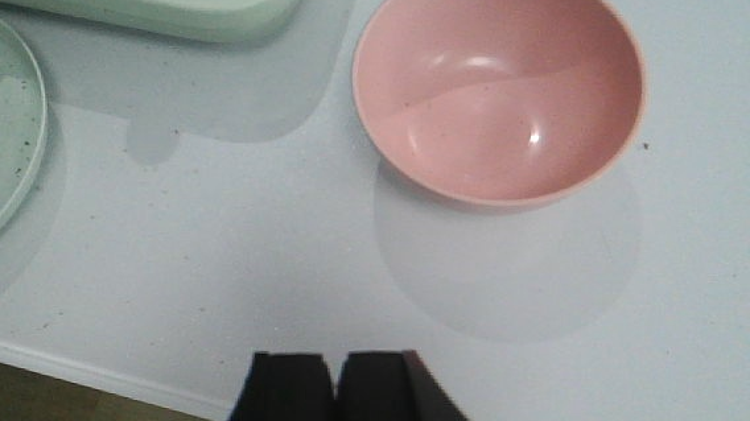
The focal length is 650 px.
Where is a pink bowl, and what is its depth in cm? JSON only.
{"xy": [499, 81], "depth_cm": 35.7}
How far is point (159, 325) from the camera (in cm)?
33.2
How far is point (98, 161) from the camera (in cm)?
36.9
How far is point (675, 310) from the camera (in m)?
0.319
